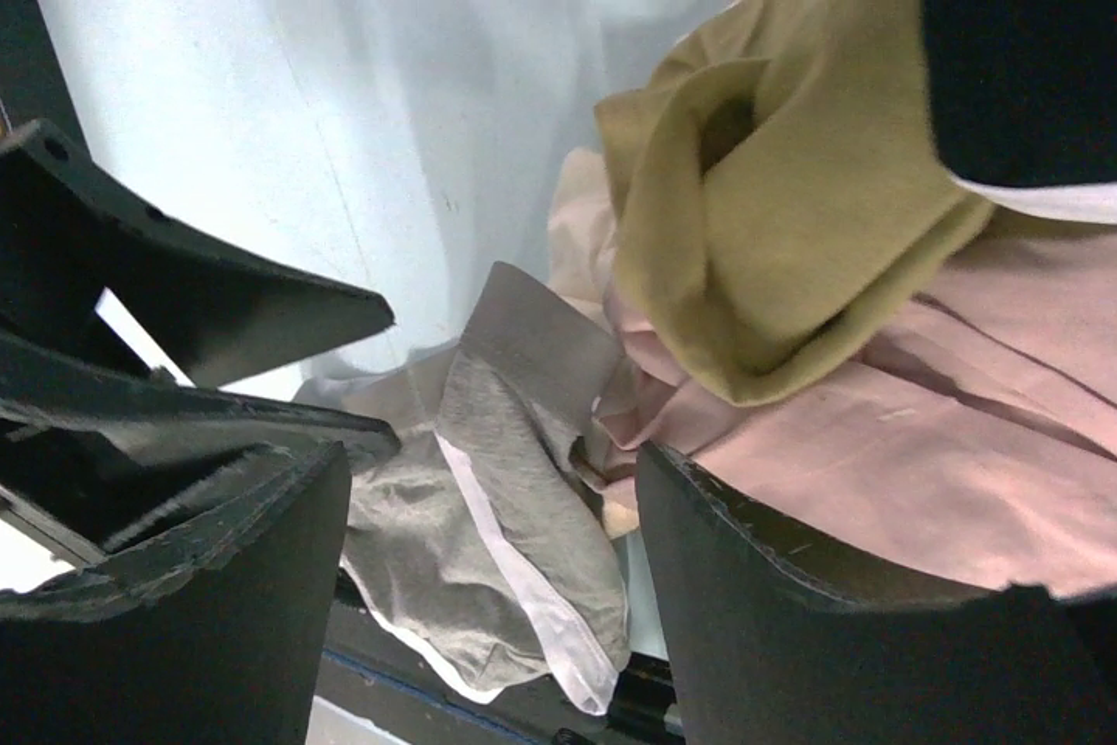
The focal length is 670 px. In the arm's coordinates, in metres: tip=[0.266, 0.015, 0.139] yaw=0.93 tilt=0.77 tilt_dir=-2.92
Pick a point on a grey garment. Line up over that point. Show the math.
Grey garment: at (419, 565)
Where the gripper would land: (646, 347)
Gap right in the picture ≈ -0.147 m
Gap up in the picture ≈ -0.187 m
Picture right, in the arm's axes = (cos(yaw), sin(yaw)) = (cos(0.93), sin(0.93)) = (0.598, 0.802)
Picture up, in the arm's axes = (-sin(yaw), cos(yaw)) = (-0.802, 0.598)
Move = gap right * picture right + gap up * picture up = -0.147 * (0.598, 0.802) + (-0.187) * (-0.802, 0.598) = (0.062, -0.230) m
New position = tip + move = (0.266, 0.015) + (0.062, -0.230) = (0.328, -0.215) m
Distance to move = sqrt(0.062^2 + (-0.230)^2) = 0.238 m
Already lined up (within 0.02 m)? 0.238 >= 0.02, so no
